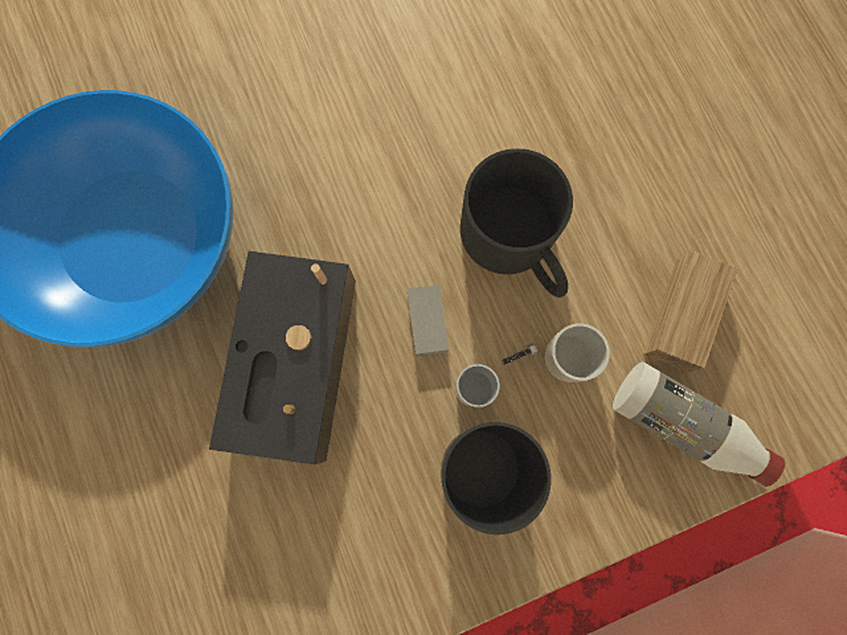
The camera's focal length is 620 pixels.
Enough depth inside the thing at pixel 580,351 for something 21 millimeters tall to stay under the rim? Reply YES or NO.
YES.
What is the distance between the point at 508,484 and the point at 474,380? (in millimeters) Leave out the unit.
99
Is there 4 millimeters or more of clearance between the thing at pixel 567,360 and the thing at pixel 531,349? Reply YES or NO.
YES.
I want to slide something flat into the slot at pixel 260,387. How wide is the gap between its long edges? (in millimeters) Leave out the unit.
21
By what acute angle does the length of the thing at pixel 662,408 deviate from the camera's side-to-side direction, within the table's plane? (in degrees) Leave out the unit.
32
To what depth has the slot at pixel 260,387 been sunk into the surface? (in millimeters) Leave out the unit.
11
